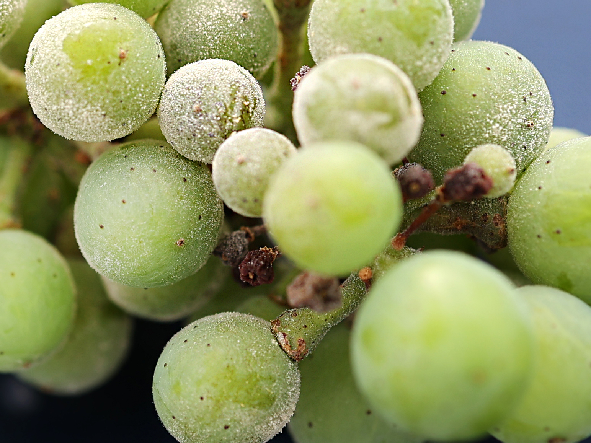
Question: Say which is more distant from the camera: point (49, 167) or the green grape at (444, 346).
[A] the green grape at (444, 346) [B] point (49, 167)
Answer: B

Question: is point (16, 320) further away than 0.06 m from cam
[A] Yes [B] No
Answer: A

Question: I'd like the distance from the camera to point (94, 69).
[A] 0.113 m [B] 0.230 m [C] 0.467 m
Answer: A

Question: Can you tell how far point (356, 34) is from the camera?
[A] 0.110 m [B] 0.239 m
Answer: A

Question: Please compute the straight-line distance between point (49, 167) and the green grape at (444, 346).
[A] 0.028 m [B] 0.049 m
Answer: B

